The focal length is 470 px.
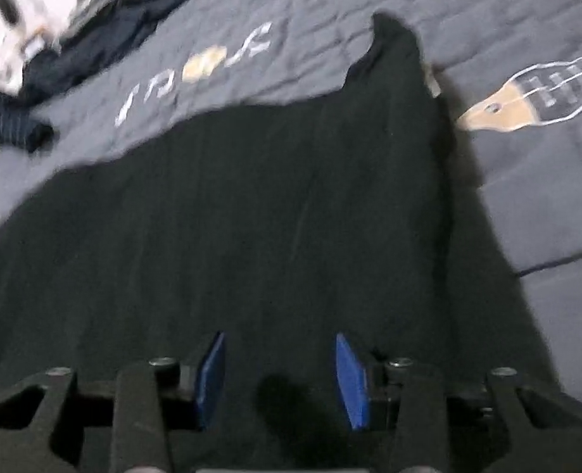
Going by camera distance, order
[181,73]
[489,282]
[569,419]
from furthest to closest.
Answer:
[181,73] → [489,282] → [569,419]

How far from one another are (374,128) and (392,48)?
6.0 centimetres

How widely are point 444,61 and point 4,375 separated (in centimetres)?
37.4

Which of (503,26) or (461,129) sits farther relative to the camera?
(503,26)

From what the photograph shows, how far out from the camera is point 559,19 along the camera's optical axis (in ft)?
0.922

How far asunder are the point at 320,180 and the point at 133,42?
0.651 m

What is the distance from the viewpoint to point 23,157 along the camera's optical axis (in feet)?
1.968

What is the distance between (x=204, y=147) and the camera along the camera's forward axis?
327 mm

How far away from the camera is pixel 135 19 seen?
0.784 m

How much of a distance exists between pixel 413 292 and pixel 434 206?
45mm

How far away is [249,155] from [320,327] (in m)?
0.144

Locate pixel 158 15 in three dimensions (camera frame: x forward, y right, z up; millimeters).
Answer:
(787, -244, 410)

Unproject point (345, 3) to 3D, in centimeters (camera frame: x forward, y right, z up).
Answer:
(46.0, 5.9, 24.8)

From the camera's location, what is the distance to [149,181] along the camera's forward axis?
0.333 meters

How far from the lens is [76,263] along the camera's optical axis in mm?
311

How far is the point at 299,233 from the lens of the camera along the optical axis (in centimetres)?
23.3

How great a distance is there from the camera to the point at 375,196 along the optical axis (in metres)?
0.223

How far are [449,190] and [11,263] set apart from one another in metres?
0.328

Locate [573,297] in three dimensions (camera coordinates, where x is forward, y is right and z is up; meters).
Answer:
(0.162, 0.112, -0.024)

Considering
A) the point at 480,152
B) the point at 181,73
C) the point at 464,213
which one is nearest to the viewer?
the point at 464,213

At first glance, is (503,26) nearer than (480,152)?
No

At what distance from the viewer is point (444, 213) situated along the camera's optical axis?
0.203m
